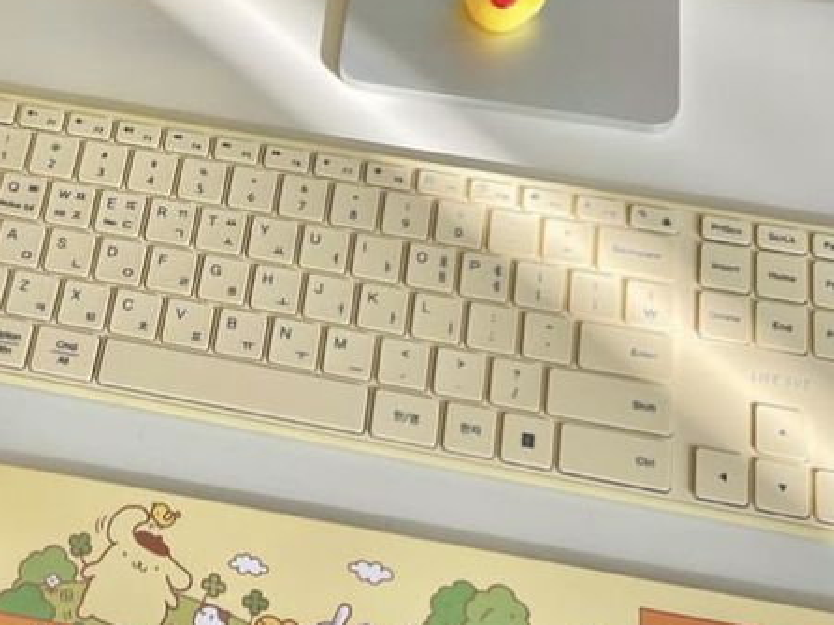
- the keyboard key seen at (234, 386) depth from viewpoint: 0.892 meters
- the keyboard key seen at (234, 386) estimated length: 0.101 meters
